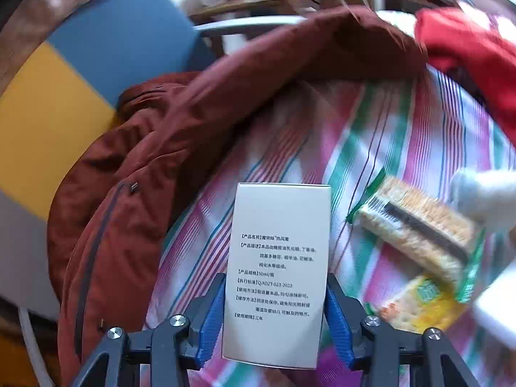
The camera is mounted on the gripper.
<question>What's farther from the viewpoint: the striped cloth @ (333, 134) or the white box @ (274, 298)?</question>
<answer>the striped cloth</answer>
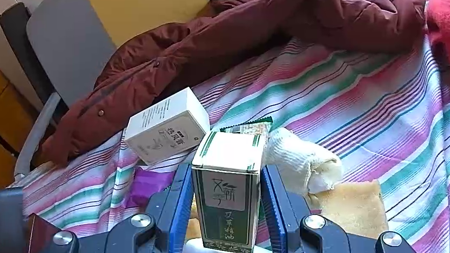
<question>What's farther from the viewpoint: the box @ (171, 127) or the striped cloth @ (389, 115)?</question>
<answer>the box</answer>
